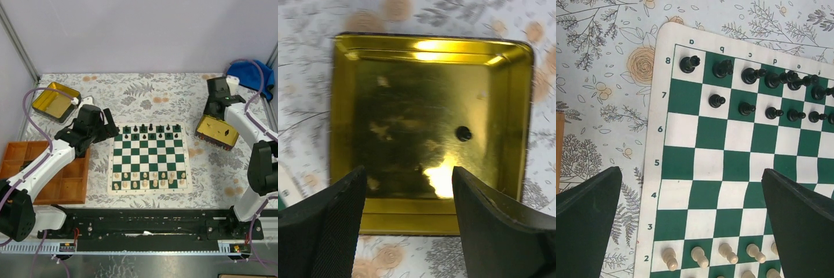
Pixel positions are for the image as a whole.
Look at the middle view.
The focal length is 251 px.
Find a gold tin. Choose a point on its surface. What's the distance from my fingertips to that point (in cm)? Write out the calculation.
Where the fingertips would meet: at (409, 172), depth ≈ 14.9 cm
Gold tin: at (342, 115), depth ≈ 23.0 cm
Forward = object depth − fingertip depth = 23.0 − 14.9 = 8.1 cm
Right of the fingertips ≈ -6.3 cm
Down from the fingertips ≈ -4.3 cm
Distance = √(forward² + right² + down²) = √(8.1² + (-6.3)² + (-4.3)²) = 11.1 cm
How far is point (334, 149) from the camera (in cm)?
21.6
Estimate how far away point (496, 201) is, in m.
0.09
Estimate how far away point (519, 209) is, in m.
0.08
